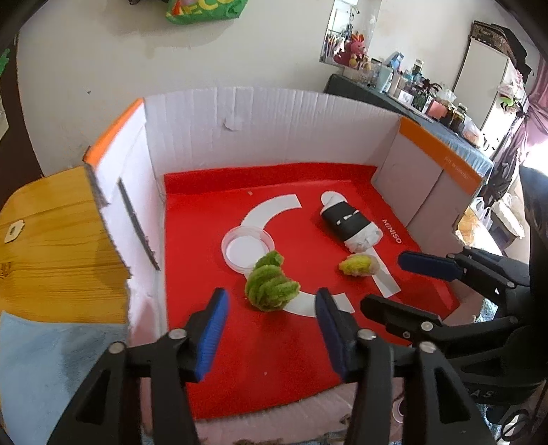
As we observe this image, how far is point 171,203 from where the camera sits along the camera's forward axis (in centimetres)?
20.5

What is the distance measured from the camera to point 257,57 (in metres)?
0.87

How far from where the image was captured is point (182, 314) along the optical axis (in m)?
0.14

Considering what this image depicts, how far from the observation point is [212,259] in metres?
0.17

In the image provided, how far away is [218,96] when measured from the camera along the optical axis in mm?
160

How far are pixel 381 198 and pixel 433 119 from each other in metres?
1.19

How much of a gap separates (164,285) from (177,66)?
109.6 cm

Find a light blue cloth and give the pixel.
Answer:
(58, 364)

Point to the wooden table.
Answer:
(55, 246)

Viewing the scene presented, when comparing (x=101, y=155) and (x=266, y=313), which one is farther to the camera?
(x=266, y=313)

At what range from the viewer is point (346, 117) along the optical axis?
0.21m

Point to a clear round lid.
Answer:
(247,247)

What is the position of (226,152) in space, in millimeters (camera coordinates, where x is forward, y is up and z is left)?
(201, 68, 46)

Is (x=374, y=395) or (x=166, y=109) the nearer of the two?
(x=374, y=395)

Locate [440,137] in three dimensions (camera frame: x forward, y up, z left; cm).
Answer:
(68.0, 38.1, -71.3)

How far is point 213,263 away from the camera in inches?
6.68

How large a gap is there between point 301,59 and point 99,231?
1217mm

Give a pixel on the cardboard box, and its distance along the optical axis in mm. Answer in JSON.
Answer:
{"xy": [271, 122], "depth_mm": 193}

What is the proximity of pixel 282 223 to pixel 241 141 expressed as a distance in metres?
0.09

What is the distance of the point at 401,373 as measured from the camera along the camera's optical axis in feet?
0.18
